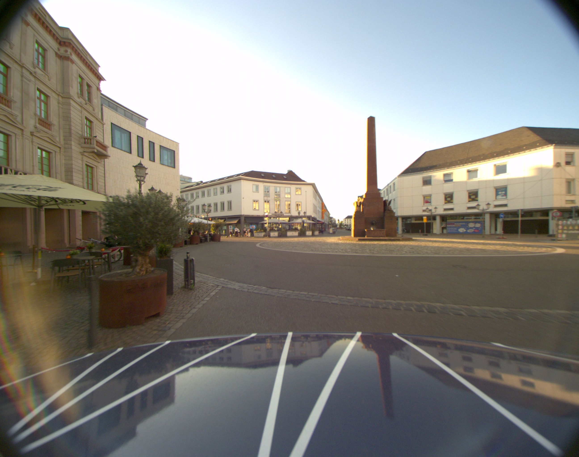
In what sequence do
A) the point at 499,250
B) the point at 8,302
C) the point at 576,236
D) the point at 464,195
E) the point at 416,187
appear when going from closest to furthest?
1. the point at 8,302
2. the point at 499,250
3. the point at 576,236
4. the point at 464,195
5. the point at 416,187

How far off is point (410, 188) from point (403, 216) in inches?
216

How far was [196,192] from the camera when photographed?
47.4 m

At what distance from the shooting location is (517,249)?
1191 centimetres

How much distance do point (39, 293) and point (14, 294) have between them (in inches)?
19.7

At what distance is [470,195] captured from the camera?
33770 millimetres

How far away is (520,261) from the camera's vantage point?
8.18 metres

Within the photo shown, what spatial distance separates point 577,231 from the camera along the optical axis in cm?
1710

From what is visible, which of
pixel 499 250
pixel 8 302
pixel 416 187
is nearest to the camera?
pixel 8 302

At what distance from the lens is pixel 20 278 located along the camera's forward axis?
22.4ft

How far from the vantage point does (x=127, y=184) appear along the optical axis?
22.8m

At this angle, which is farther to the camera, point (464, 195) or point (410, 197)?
point (410, 197)

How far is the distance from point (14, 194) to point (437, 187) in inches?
1830

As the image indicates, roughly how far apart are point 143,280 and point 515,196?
43782 mm

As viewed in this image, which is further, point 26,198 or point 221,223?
point 221,223

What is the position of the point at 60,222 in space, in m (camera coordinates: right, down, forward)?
(-17.41, -0.63, 15.40)

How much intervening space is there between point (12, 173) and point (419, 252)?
22.6m

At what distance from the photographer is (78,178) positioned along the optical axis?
1648 centimetres

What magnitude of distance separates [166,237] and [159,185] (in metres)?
29.4

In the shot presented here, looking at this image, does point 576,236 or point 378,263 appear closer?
point 378,263

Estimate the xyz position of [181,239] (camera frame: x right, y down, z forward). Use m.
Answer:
(-2.08, 0.16, 3.85)

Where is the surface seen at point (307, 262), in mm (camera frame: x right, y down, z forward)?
(767, 1433, 9286)

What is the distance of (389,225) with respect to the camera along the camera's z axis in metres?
17.7
